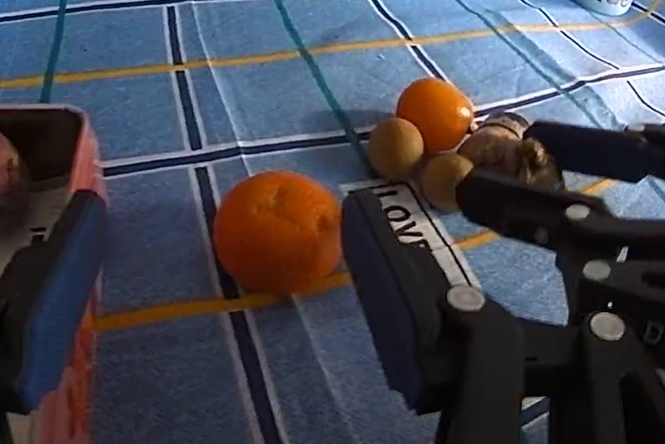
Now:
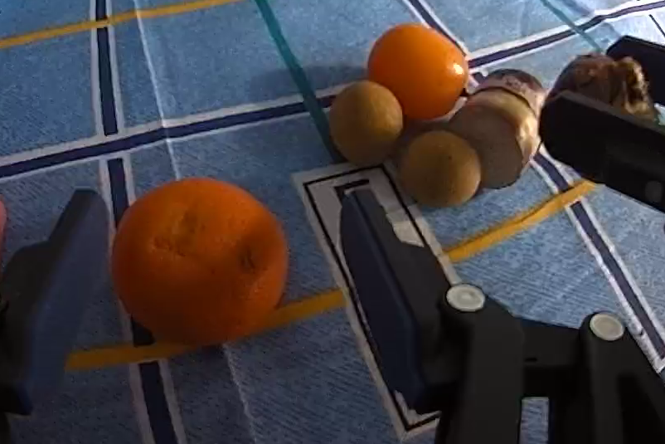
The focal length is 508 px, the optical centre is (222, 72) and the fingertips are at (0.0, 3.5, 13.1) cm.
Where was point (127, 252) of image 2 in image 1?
[232, 219]
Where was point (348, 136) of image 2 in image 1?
[382, 158]
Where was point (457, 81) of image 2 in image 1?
[465, 121]
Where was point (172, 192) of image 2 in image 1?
[266, 178]
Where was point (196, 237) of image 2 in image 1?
[288, 204]
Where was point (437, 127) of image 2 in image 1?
[448, 154]
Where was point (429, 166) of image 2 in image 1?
[444, 178]
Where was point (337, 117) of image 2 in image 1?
[373, 144]
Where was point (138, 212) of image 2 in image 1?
[238, 192]
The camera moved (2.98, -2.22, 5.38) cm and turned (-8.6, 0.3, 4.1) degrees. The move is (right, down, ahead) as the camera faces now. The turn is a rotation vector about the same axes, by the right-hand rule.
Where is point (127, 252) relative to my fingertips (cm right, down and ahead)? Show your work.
Match in image 1: (232, 219)
Lens distortion: small
With the camera's turn undone = (232, 219) rotated by (8.6, -0.3, -4.1) degrees = (237, 138)
Disparity in y = 138 - 252 = -114 px
Pixels from centre = 138 - 72 = 66 px
Depth = (focal length · move down - pixels from centre · move ahead) / disparity = (508 · (-2.22) - 66 · 5.38) / (-114) = (-1127.76 - 355.08) / (-114) = -1482.84 / (-114) = 13.0 cm
Right of the camera ≈ -2.6 cm
Down from the camera ≈ 4.9 cm
Offset = (right, down, depth) - fingertips = (-2.6, 4.9, 13.0) - (0.0, 3.5, 13.1) = (-2.6, 1.4, -0.1) cm
Between the fingers? maybe
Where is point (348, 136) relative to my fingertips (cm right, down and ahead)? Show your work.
Match in image 1: (382, 158)
Lens distortion: small
With the camera's turn undone = (382, 158) rotated by (8.6, -0.3, -4.1) degrees = (380, 70)
Disparity in y = 70 - 136 = -66 px
Pixels from centre = 70 - 72 = -2 px
Depth = (focal length · move down - pixels from centre · move ahead) / disparity = (508 · (-2.22) - (-2) · 5.38) / (-66) = (-1127.76 - (-10.76)) / (-66) = -1117 / (-66) = 16.9 cm
Right of the camera = (x - centre x) · depth / focal length = (348 - 222) · 16.9 / 508 = 4.2 cm
Down from the camera = (y - centre y) · depth / focal length = (136 - 72) · 16.9 / 508 = 2.1 cm
Offset = (right, down, depth) - fingertips = (4.2, 2.1, 16.9) - (0.0, 3.5, 13.1) = (4.2, -1.4, 3.8) cm
Between the fingers? no
